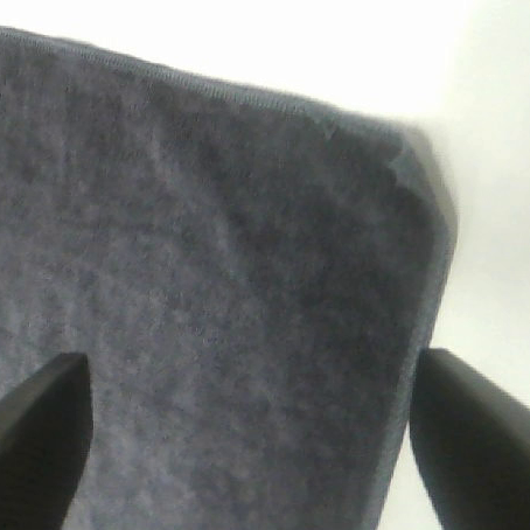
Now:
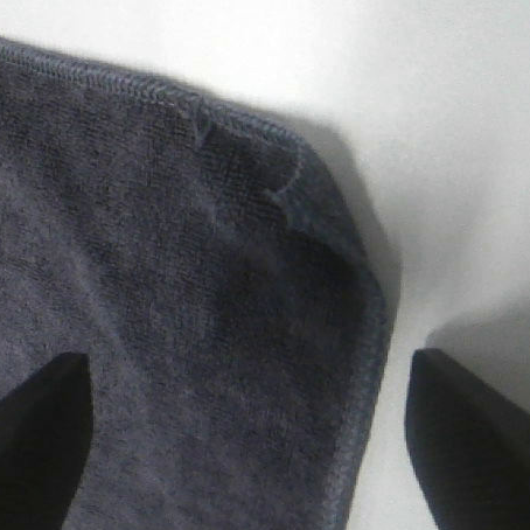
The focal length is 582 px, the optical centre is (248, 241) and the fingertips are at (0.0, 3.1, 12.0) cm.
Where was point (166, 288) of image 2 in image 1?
[288, 242]
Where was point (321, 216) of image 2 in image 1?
[416, 179]
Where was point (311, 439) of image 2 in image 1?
[390, 340]
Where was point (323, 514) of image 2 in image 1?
[397, 395]
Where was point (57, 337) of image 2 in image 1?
[191, 287]
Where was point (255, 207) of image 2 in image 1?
[363, 179]
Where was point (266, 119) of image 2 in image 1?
[376, 122]
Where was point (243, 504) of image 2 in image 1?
[335, 398]
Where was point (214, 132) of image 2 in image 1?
[337, 131]
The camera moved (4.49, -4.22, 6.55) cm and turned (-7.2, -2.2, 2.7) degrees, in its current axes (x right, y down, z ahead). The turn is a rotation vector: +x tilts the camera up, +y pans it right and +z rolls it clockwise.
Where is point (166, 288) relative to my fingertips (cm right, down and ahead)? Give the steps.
In image 1: (288, 242)
Lens distortion: small
With the camera's turn undone = (288, 242) rotated by (7.2, 2.2, -2.7) degrees = (309, 166)
Disparity in x = 309 - 166 = 143 px
Pixels from centre = 309 - 248 = 61 px
Depth = (focal length × move right - pixels from centre × move ahead) / disparity = (582 × 4.49 - 61 × 6.55) / 143 = (2613.18 - 399.55) / 143 = 2213.63 / 143 = 15.5 cm
Right of the camera = (x - centre x) × depth / focal length = (166 - 248) × 15.5 / 582 = -2.2 cm
Down from the camera = (y - centre y) × depth / focal length = (288 - 241) × 15.5 / 582 = 1.3 cm
From the fingertips = (right, down, depth) - fingertips = (-2.2, 1.3, 15.5) - (0.0, 3.1, 12.0) = (-2.2, -1.8, 3.5) cm
If I closed now, would that point be between the fingertips? no
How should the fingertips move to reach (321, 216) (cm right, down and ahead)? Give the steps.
In image 1: (416, 179)
Lens distortion: small
With the camera's turn undone = (416, 179) rotated by (7.2, 2.2, -2.7) degrees = (440, 94)
Disparity in y = 94 - 216 = -122 px
Pixels from centre = 94 - 241 = -147 px
Depth = (focal length × move down - pixels from centre × move ahead) / disparity = (582 × (-4.22) - (-147) × 6.55) / (-122) = (-2456.04 - (-962.85)) / (-122) = -1493.19 / (-122) = 12.2 cm
Right of the camera = (x - centre x) × depth / focal length = (321 - 248) × 12.2 / 582 = 1.5 cm
Down from the camera = (y - centre y) × depth / focal length = (216 - 241) × 12.2 / 582 = -0.5 cm
From the fingertips = (right, down, depth) - fingertips = (1.5, -0.5, 12.2) - (0.0, 3.1, 12.0) = (1.5, -3.6, 0.2) cm
If I closed now, would that point be between the fingertips? no
